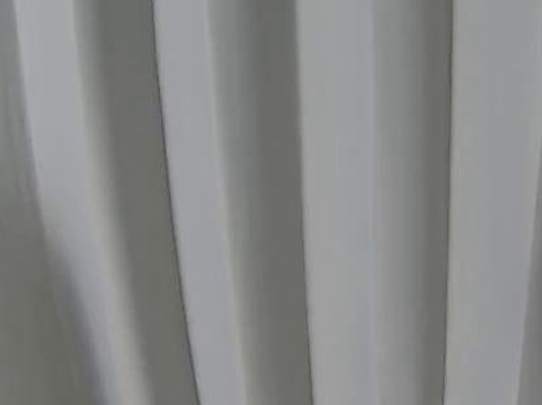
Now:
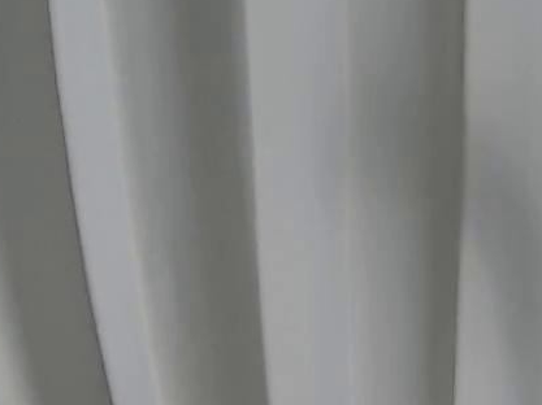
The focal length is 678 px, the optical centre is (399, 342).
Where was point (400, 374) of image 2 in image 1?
[407, 287]
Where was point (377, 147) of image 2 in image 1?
[391, 120]
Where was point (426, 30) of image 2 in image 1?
[425, 38]
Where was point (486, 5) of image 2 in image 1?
[467, 21]
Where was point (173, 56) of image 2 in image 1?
[249, 55]
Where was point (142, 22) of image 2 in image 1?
[229, 31]
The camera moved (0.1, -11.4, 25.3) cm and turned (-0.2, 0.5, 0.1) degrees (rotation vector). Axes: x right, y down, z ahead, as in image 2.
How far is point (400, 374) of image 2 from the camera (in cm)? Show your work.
In image 1: (407, 287)
Lens distortion: small
Corrected for the turn = (407, 287) rotated by (0.2, -0.5, -0.1) degrees = (401, 285)
Shift in y = 285 - 374 = -89 px
Pixels from centre = 285 - 342 = -57 px
Depth = (focal length × move down - pixels from centre × move ahead) / shift = (678 × (-11.4) - (-57) × 25.3) / (-89) = (-7729.2 - (-1442.1)) / (-89) = -6287.1 / (-89) = 70.6 cm
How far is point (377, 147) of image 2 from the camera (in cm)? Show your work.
In image 1: (391, 120)
Lens distortion: too large to triangulate
Depth by eye ≈ 59.4 cm
